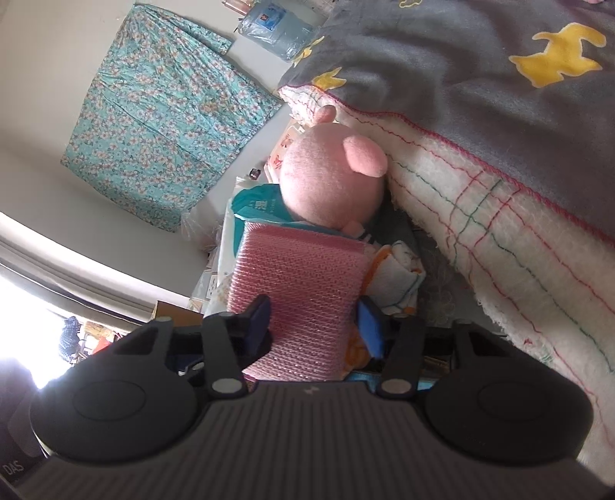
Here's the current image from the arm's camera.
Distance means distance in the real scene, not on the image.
spatial distance pixel x=418, y=135 to pixel x=158, y=355 - 5in
spatial distance pixel x=309, y=210 to pixel x=137, y=301 - 74in
spatial distance pixel x=344, y=306 to pixel x=72, y=275 - 78in
lens-to-pixel x=344, y=306 distance - 5in
greater camera distance (pixel x=137, y=301, pixel x=418, y=135) - pixel x=137, y=301
